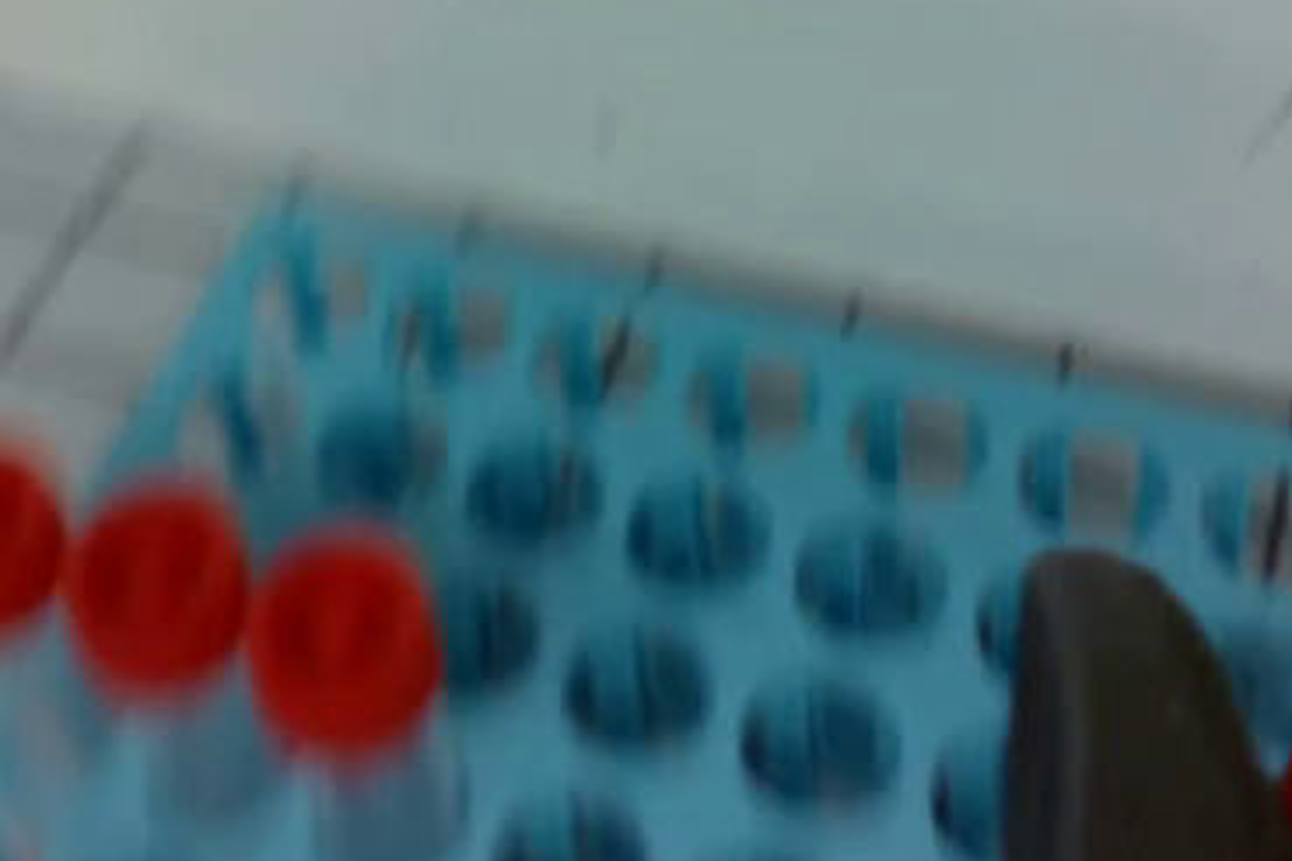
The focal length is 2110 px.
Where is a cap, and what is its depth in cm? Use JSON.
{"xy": [344, 649], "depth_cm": 31.9}
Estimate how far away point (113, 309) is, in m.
0.484
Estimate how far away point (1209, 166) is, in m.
0.411
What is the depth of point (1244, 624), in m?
0.361
